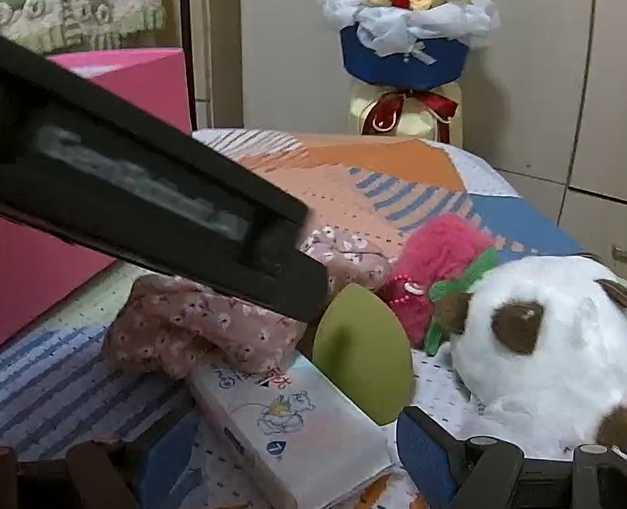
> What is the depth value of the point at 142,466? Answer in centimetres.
approx. 9.0 cm
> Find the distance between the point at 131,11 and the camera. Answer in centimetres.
approx. 102.4 cm
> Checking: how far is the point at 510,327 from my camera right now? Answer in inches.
approx. 6.4 in
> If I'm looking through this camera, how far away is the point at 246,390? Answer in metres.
approx. 0.176 m
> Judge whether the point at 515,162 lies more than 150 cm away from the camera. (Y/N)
N
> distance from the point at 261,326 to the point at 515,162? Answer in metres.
approx. 0.865 m
